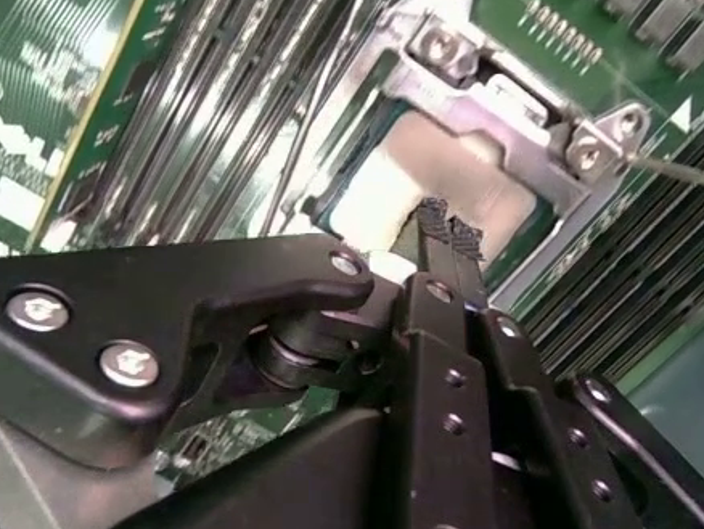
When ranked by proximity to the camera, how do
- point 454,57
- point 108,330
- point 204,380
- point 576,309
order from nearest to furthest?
point 108,330 → point 204,380 → point 454,57 → point 576,309

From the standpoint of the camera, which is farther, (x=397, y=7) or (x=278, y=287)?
(x=397, y=7)

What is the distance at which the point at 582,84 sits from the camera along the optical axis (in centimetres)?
15.6

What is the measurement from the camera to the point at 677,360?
7.42 inches

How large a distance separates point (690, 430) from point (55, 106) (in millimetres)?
192

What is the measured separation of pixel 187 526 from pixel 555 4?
5.44 inches

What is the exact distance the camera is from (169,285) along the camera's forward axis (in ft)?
0.282

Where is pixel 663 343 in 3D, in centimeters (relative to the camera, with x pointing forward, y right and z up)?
(18.6, 9.4, -2.4)

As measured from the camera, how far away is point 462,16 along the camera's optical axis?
5.88 inches

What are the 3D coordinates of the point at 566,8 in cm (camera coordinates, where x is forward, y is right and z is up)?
(14.9, 5.0, 6.0)

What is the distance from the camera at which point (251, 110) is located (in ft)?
0.538

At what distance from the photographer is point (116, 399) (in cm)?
6.5

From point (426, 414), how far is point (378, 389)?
0.068ft

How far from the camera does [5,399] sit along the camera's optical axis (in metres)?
0.068

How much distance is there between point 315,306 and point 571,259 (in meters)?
0.097

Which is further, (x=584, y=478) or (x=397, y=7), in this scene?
(x=397, y=7)

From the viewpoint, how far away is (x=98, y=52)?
16.3 cm
